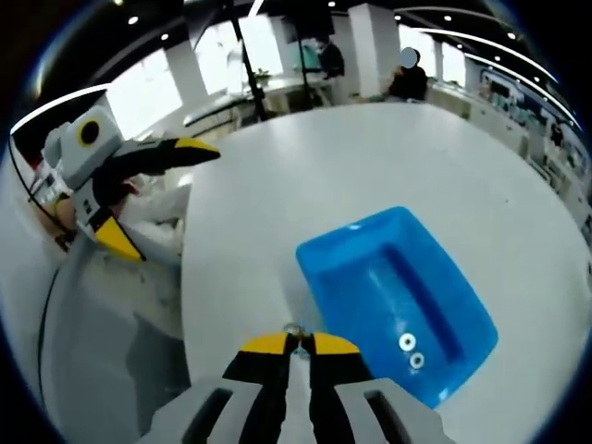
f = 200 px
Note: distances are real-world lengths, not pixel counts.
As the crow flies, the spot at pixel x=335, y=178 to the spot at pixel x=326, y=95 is 210.4 centimetres.
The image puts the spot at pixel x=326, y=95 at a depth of 177.5 centimetres.
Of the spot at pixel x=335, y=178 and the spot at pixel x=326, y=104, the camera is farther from the spot at pixel x=326, y=104.
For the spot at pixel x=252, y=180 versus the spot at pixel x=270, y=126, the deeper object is the spot at pixel x=270, y=126.
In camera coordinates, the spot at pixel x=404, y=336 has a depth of 14.6 centimetres.
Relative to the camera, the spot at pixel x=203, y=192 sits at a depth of 36.6 centimetres.
